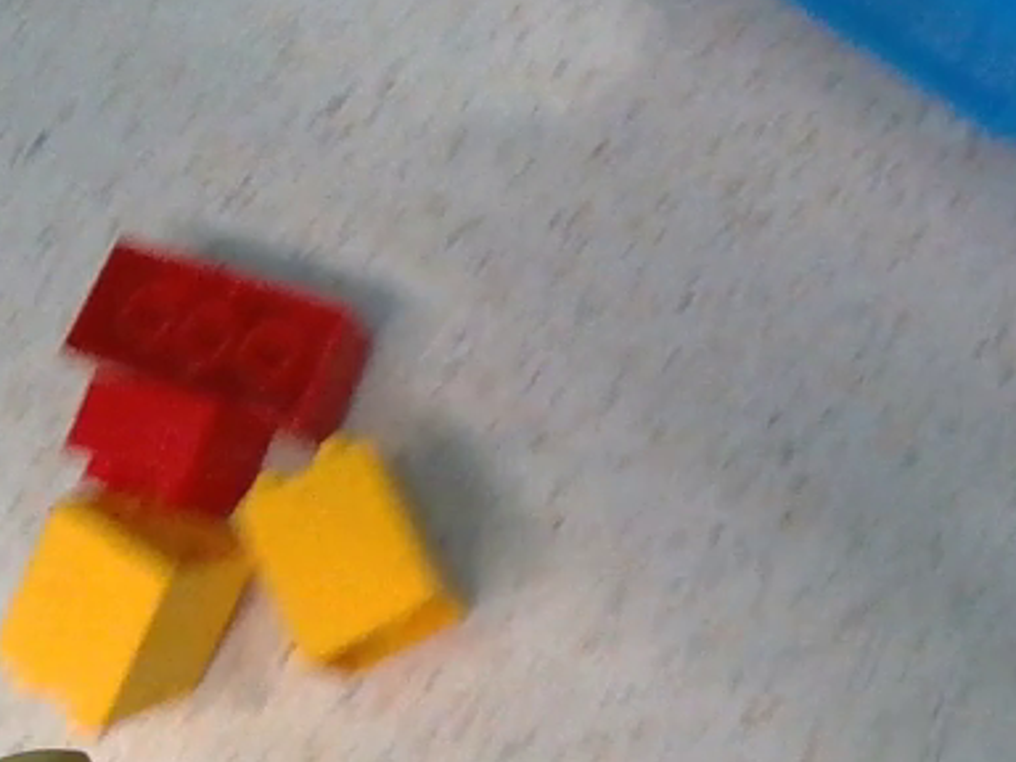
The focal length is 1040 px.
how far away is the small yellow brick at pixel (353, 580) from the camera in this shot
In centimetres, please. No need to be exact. 21
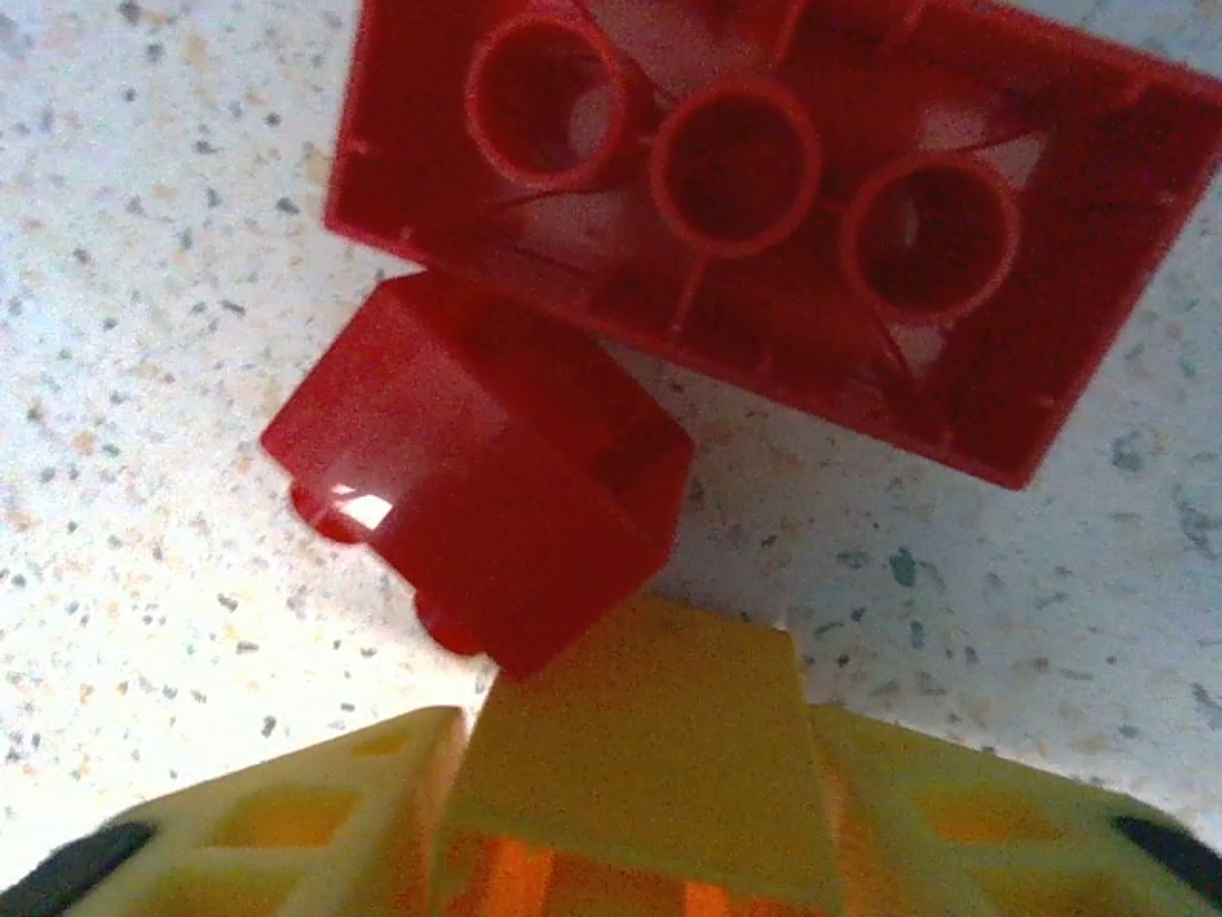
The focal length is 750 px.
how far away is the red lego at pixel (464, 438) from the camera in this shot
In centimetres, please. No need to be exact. 6
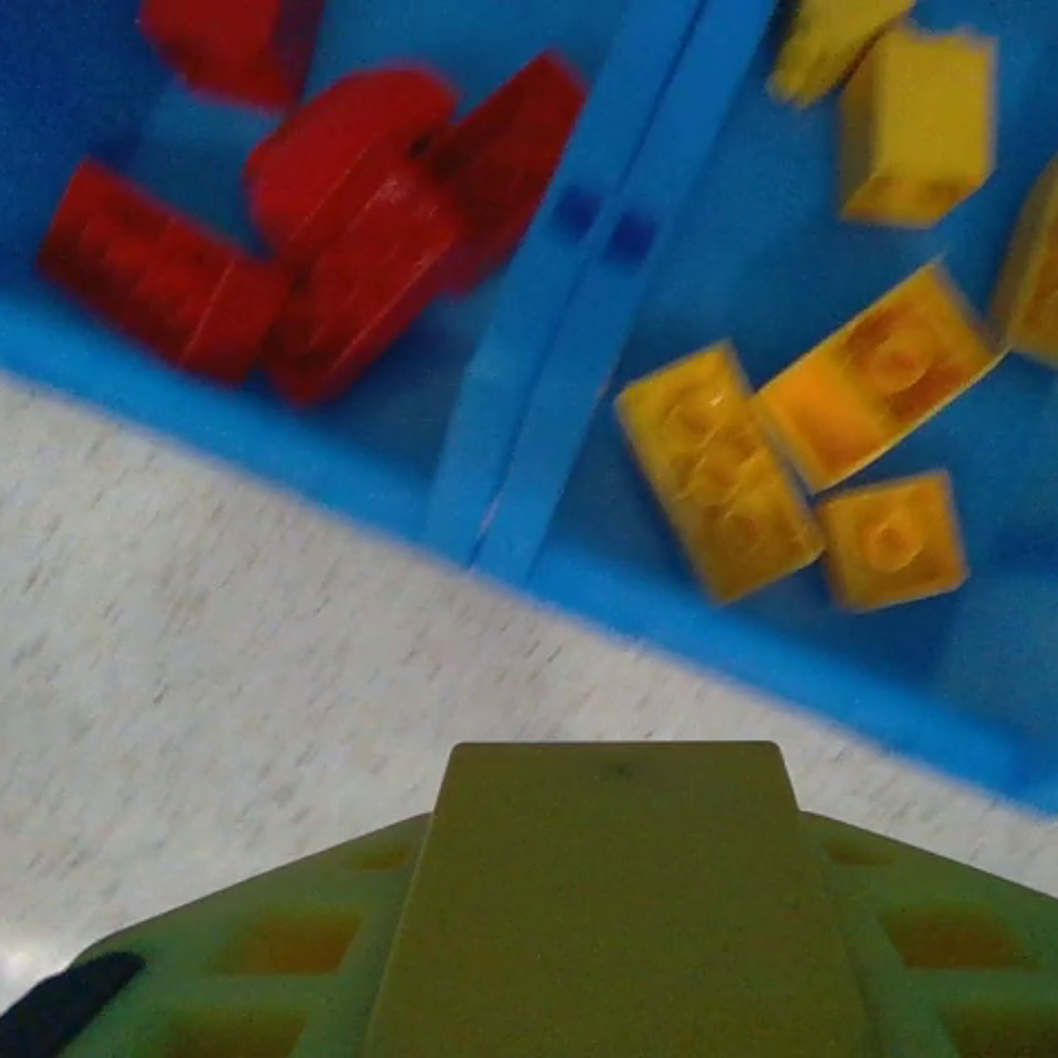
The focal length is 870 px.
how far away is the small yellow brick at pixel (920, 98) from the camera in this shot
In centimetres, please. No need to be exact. 23
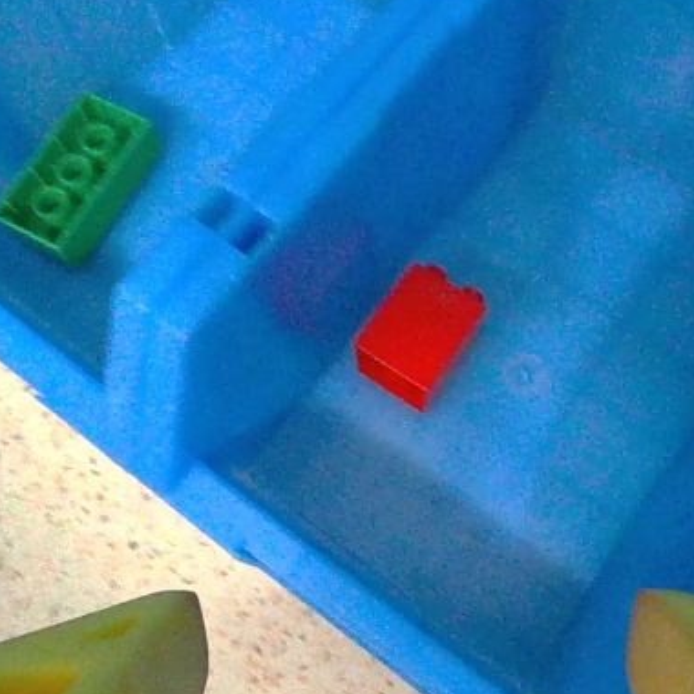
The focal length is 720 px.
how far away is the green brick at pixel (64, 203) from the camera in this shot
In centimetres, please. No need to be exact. 28
